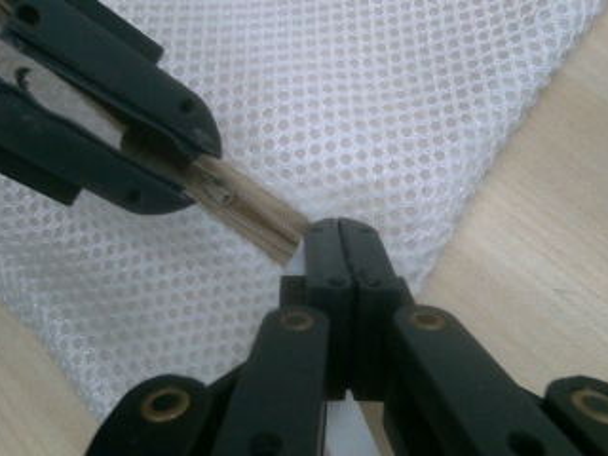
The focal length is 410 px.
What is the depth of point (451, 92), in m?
0.114
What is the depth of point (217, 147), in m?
0.085
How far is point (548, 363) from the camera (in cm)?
10.4
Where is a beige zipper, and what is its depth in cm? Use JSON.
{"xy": [253, 223], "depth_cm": 11.4}
